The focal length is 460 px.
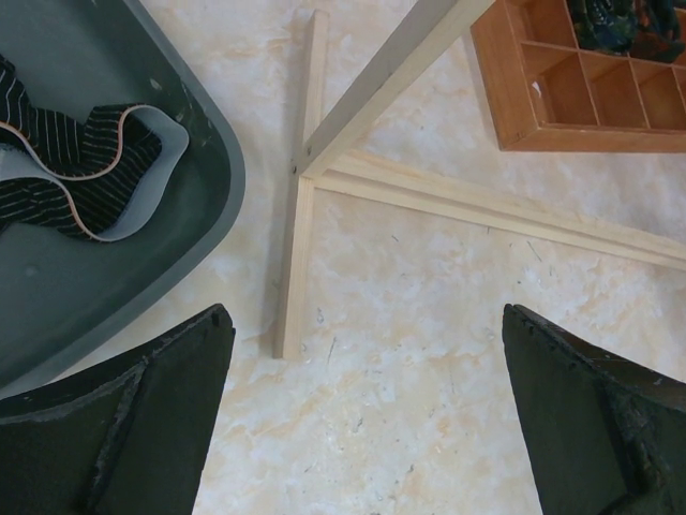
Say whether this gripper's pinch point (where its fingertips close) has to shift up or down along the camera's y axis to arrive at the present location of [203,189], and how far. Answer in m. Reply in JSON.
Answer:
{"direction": "up", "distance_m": 0.064}

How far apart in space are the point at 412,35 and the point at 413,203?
0.625 feet

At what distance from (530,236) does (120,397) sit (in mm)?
418

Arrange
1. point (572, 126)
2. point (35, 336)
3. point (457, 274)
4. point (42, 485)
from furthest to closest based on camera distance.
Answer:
point (572, 126) → point (457, 274) → point (35, 336) → point (42, 485)

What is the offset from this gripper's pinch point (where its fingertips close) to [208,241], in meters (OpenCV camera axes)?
(-0.080, -0.028, 0.104)

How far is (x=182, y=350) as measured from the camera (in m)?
0.11

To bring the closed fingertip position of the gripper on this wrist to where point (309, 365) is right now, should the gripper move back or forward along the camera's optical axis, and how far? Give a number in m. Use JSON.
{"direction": "forward", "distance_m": 0.176}

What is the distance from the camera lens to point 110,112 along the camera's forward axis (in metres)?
0.27

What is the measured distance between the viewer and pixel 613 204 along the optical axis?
0.50 m

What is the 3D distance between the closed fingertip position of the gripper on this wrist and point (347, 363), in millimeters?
196

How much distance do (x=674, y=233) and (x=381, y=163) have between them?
0.42m

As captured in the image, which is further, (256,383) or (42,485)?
(256,383)

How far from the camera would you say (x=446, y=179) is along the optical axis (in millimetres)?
351

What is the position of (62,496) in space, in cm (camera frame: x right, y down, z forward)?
(-4.1, 3.5, 6.9)

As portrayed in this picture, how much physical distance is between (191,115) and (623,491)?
0.28 m

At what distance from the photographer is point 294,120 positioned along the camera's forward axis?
362mm

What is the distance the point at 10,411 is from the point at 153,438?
0.03m

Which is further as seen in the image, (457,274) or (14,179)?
(457,274)

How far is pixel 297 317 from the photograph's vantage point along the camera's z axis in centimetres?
30.7

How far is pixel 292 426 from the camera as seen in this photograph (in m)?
0.31

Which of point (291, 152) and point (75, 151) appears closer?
point (75, 151)

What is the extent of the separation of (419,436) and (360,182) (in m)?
0.20

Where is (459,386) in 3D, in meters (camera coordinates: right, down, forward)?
(0.094, 0.104, 0.369)

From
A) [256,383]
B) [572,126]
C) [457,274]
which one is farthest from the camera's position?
[572,126]

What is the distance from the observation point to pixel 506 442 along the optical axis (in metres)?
0.38

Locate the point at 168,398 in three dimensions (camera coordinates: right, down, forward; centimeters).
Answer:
(-3.8, 3.1, 10.3)

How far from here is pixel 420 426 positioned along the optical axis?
348 millimetres
